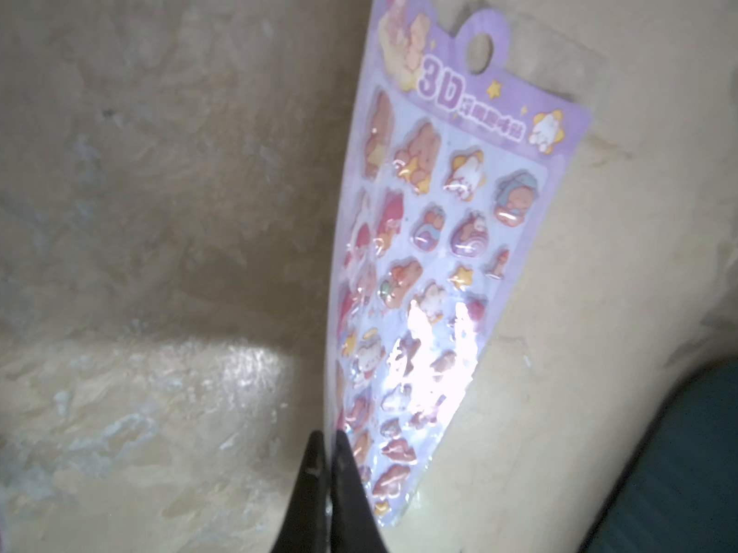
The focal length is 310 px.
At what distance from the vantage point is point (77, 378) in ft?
0.272

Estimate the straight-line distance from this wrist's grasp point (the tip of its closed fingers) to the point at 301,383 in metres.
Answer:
0.025

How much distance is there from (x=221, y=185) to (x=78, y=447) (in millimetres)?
94

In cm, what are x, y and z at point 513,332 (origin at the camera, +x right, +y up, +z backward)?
(6.2, -2.3, -14.7)

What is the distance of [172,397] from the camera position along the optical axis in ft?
0.318

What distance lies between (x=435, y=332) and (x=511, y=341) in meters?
0.043

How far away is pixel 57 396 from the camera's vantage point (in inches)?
3.25

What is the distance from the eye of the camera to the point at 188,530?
4.74 inches

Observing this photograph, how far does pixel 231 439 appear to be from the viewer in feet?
0.367

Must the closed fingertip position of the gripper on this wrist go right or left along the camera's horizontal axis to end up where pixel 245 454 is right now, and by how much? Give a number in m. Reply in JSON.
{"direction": "left", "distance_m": 0.036}

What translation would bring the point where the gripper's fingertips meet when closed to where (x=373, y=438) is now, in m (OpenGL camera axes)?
(0.013, -0.016, -0.039)

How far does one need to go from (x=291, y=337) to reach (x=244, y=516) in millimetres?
84

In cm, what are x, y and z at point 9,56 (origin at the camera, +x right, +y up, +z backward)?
(-7.7, 4.4, -5.5)

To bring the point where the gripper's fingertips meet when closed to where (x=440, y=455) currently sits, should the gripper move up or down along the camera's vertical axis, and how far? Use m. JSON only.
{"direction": "down", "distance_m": 0.035}

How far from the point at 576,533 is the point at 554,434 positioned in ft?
0.385

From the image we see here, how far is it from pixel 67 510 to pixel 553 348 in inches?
8.19

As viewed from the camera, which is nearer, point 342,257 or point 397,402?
point 342,257

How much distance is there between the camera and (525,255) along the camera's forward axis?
13.3cm

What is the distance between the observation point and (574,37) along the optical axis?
105 millimetres

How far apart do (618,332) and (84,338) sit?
0.752ft

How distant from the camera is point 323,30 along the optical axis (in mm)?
77

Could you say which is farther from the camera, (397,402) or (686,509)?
(686,509)

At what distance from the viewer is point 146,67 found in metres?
0.065

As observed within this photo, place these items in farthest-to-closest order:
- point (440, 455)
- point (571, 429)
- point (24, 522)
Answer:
point (571, 429) > point (440, 455) > point (24, 522)

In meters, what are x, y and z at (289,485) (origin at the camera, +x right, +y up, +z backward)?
(-0.035, -0.084, -0.132)

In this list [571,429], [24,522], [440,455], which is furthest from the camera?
[571,429]

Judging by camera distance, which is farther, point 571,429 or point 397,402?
point 571,429
